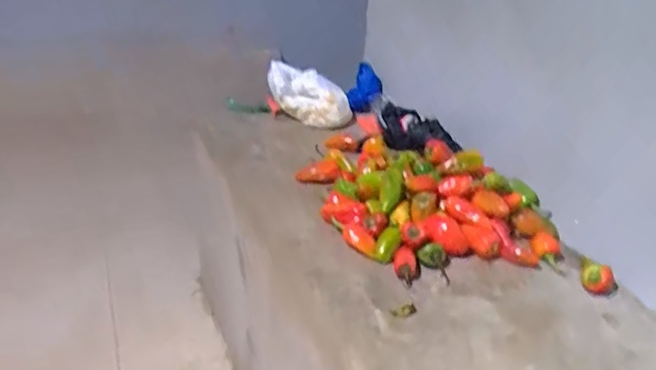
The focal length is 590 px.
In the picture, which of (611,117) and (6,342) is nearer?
(611,117)

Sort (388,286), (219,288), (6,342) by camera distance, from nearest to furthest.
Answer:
(388,286)
(219,288)
(6,342)

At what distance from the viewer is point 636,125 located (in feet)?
3.001

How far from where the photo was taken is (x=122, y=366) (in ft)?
4.711

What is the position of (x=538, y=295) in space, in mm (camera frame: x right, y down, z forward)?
(300, 157, 846)

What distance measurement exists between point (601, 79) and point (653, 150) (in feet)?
0.444

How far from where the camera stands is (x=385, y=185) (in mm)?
947

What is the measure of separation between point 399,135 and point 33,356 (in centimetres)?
108.8

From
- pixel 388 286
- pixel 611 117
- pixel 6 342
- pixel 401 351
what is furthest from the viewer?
pixel 6 342

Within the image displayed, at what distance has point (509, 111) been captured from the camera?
105.1 cm

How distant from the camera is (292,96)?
1258mm

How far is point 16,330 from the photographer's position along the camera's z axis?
1483 millimetres

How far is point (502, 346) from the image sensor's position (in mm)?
752

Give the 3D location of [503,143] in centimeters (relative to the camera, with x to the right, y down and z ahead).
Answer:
(31.4, -7.5, 106.2)

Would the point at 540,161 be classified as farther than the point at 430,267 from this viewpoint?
Yes

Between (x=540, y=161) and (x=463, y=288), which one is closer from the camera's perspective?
(x=463, y=288)

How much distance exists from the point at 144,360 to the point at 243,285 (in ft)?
1.695

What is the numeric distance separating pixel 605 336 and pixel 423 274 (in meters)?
0.246

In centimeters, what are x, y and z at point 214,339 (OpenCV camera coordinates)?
(-25.5, 34.9, 134.1)

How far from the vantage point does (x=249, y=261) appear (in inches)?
41.54

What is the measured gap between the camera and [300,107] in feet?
4.123

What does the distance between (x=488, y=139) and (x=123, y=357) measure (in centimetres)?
99.7

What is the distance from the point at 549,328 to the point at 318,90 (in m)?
0.660
